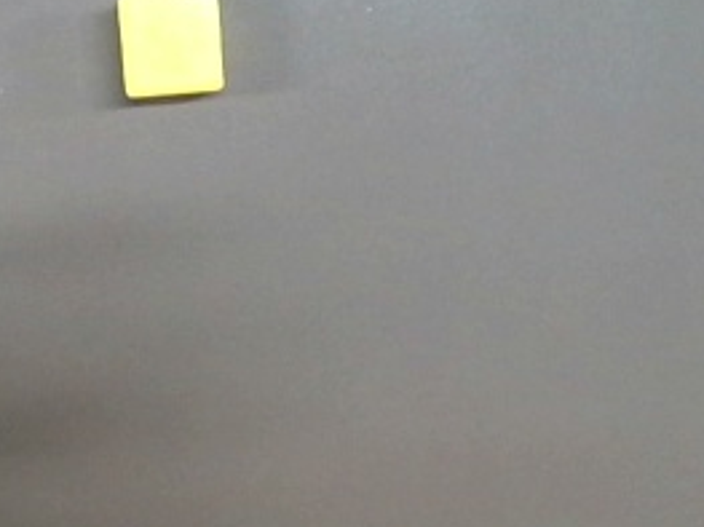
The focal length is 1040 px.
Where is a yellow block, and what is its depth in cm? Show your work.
Location: (172, 30)
Opposite edges: (120, 47), (219, 39)
Size in pixels = sqrt((219 - 120)**2 + (47 - 39)**2) = 99 px
Actual size ~ 5.0 cm
Depth = focal length * actual size / size in pixels = 1040 * 5.0 / 99 = 52.5 cm
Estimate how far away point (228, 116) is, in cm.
57.0
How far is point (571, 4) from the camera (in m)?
0.553
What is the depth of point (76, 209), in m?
0.584
